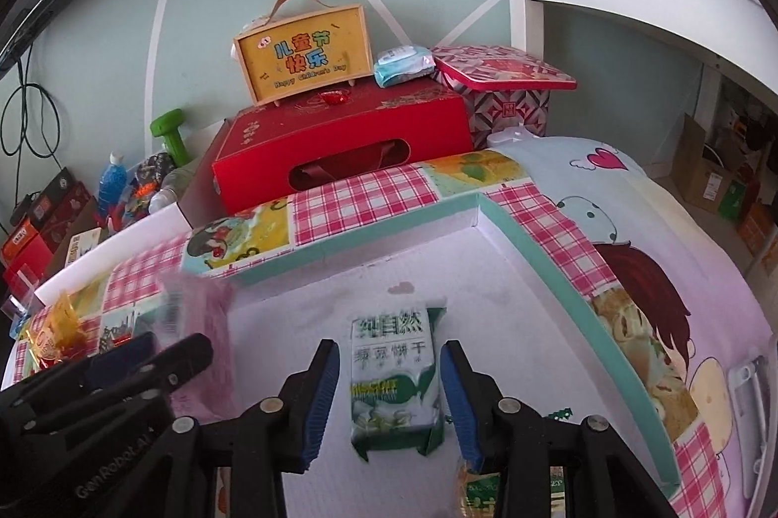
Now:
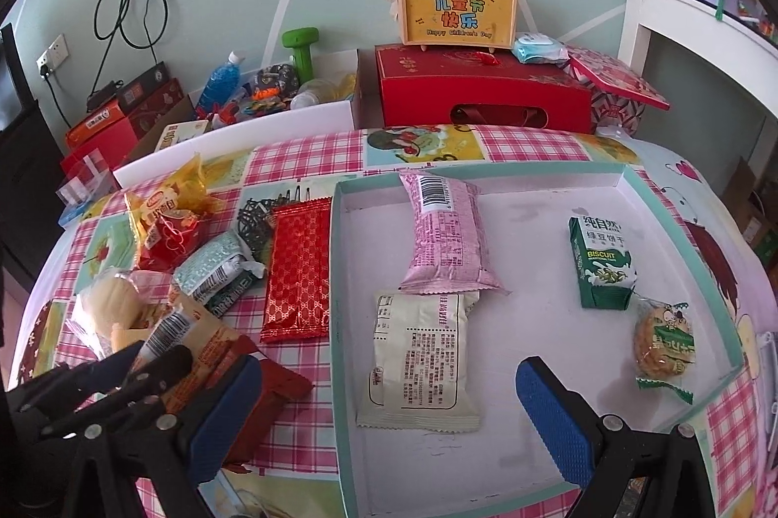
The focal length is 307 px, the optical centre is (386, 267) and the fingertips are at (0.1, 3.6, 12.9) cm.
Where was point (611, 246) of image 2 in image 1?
[395, 366]
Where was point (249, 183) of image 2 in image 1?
[106, 310]
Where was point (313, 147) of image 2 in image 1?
[149, 262]
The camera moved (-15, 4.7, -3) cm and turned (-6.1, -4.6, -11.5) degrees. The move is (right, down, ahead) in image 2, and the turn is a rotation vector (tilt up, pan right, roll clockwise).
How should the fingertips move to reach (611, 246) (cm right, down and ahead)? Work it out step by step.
In image 1: (395, 366)
Lens distortion: too large to triangulate
Estimated depth: about 17.6 cm
Right of the camera: about 16.1 cm
Down from the camera: about -1.6 cm
From the fingertips = (right, down, depth) - fingertips = (16.1, -1.6, 17.6) - (0.1, 3.6, 12.9) = (16.0, -5.2, 4.7) cm
Would the fingertips close on that exact spot? no
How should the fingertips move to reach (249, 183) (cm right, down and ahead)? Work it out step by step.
In image 1: (106, 310)
Lens distortion: too large to triangulate
Estimated depth: about 28.4 cm
Right of the camera: about -14.1 cm
Down from the camera: about -8.7 cm
From the fingertips = (right, down, depth) - fingertips = (-14.1, -8.7, 28.4) - (0.1, 3.6, 12.9) = (-14.2, -12.3, 15.5) cm
Would the fingertips close on that exact spot? no
